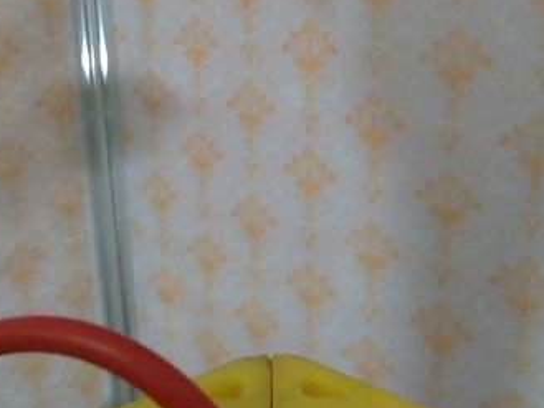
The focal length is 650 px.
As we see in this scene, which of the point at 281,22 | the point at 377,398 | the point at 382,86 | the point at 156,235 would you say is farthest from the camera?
the point at 156,235

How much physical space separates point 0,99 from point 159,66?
0.568 feet

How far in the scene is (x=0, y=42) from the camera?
670 mm

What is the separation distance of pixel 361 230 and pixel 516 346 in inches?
6.55

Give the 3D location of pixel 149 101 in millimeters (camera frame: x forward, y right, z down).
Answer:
(743, -142, -119)

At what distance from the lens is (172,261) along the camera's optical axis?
2.623 ft

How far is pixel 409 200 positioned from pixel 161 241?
347mm

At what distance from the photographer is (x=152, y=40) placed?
0.712 m

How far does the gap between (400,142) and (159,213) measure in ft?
1.124

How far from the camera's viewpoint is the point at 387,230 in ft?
1.965

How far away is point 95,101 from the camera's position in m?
0.763

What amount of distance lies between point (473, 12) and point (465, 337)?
282 mm

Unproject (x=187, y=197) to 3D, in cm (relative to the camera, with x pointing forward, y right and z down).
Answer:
(75.2, -9.7, -0.9)

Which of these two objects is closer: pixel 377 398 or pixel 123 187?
pixel 377 398

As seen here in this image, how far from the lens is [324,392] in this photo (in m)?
0.083

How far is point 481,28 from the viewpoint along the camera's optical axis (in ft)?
1.611

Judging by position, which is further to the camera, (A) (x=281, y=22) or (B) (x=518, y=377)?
(A) (x=281, y=22)

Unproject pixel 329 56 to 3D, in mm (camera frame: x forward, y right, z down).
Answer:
(581, 53, -135)

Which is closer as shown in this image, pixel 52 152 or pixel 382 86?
pixel 382 86

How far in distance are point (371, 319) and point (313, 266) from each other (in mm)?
77

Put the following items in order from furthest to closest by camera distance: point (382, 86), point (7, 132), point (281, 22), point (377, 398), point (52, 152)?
point (52, 152), point (7, 132), point (281, 22), point (382, 86), point (377, 398)

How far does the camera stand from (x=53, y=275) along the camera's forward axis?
0.791 meters

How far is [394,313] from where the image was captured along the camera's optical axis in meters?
0.622
